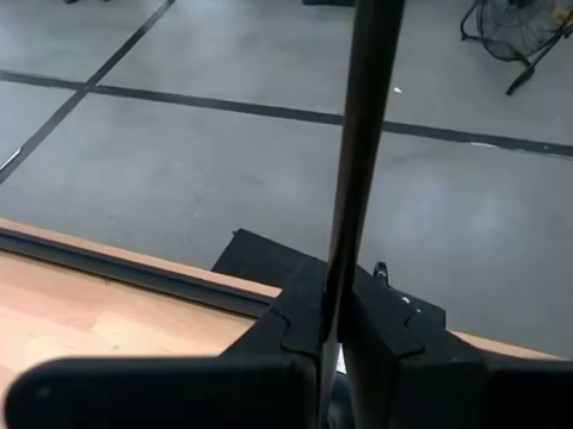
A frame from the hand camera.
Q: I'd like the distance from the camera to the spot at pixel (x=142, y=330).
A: In this image, the depth of the spot at pixel (x=142, y=330) is roughly 36.4 centimeters.
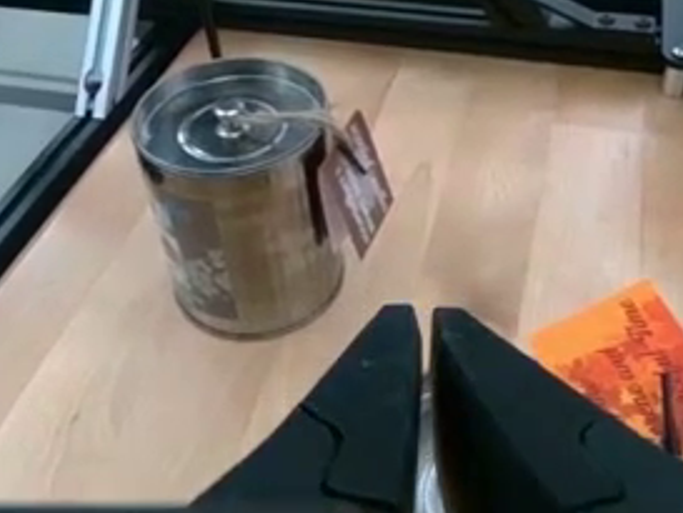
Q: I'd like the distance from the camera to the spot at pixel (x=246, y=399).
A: In this image, the depth of the spot at pixel (x=246, y=399) is roughly 32.4 centimeters.
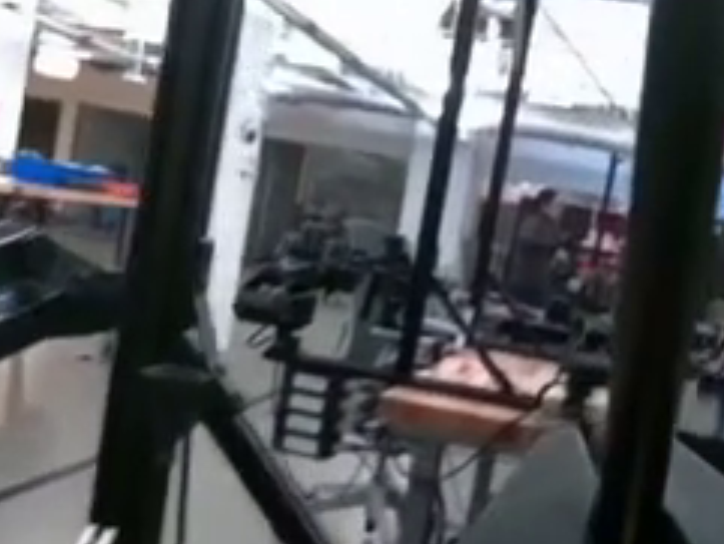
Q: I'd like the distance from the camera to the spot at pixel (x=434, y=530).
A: In this image, the depth of the spot at pixel (x=434, y=530) is roughly 191.9 centimeters.
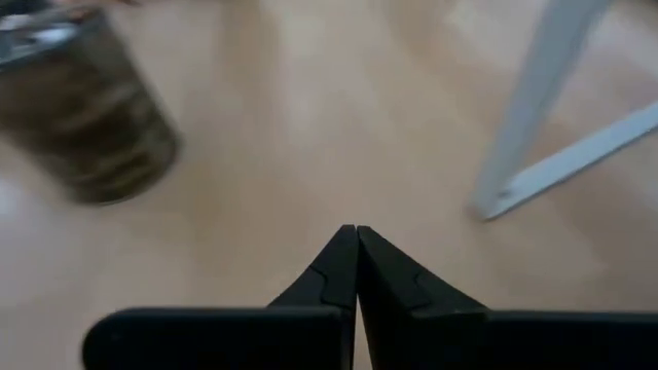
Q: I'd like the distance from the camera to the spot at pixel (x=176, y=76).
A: In this image, the depth of the spot at pixel (x=176, y=76) is roughly 28.1 centimeters.
